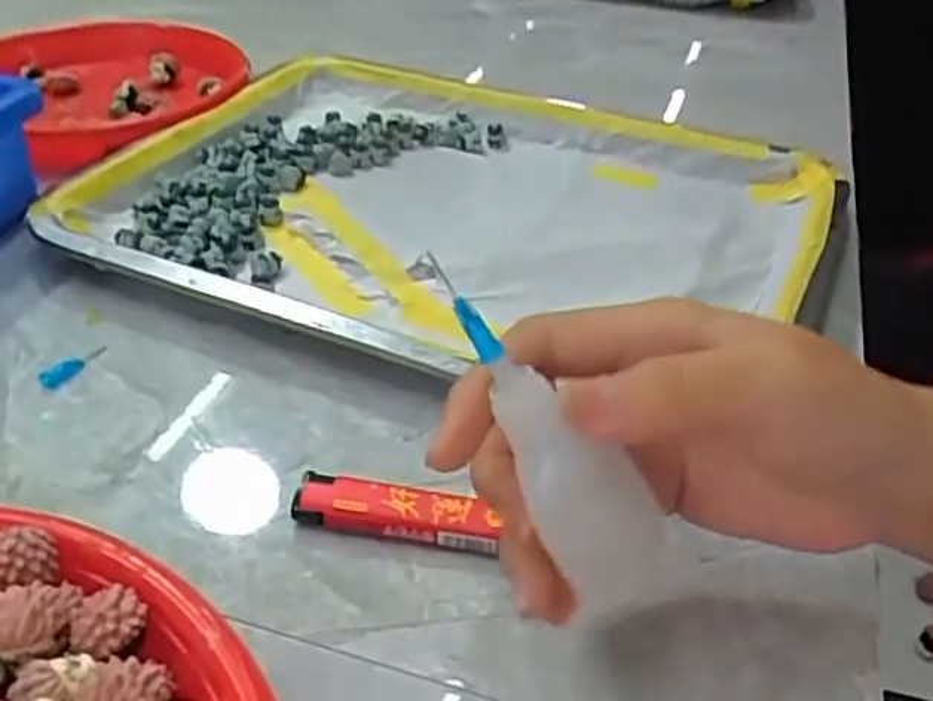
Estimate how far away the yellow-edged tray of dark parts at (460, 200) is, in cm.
44.1
